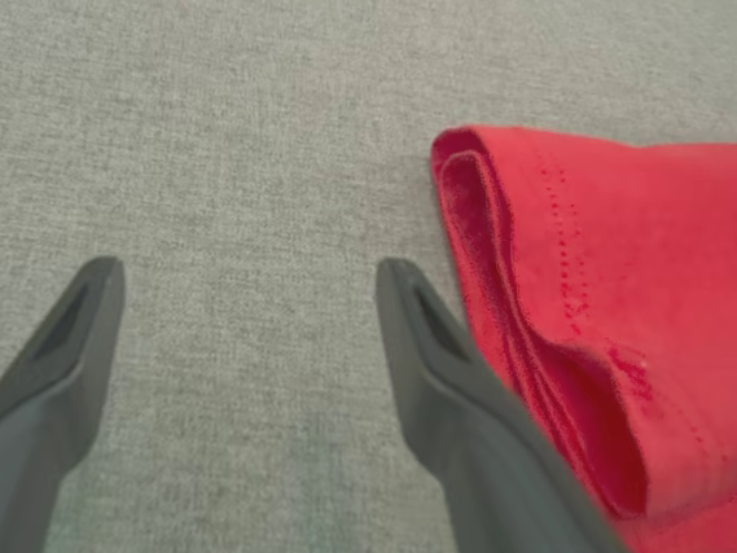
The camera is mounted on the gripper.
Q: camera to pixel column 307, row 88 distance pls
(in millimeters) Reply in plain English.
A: Pixel column 307, row 88 lies at roughly 181 mm from the camera.
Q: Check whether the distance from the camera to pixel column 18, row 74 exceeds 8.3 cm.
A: yes
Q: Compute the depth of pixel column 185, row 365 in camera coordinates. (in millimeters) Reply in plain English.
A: The z-distance from the camera to pixel column 185, row 365 is 125 mm.
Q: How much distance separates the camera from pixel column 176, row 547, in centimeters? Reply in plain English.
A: Relative to the camera, pixel column 176, row 547 sits at a depth of 11.0 cm.
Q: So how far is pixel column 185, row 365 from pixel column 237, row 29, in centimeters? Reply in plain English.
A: In the real scene, pixel column 185, row 365 and pixel column 237, row 29 are separated by 11.3 cm, point to point.
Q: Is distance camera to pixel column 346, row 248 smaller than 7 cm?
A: no
